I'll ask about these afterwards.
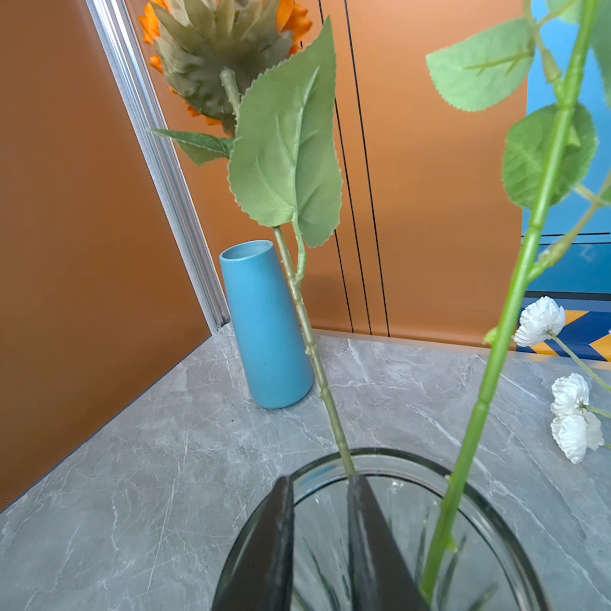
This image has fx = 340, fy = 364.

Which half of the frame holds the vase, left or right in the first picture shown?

Right

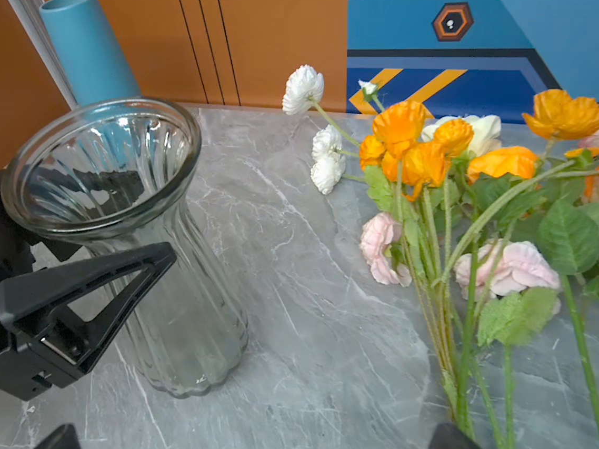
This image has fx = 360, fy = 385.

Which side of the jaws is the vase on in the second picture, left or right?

Left

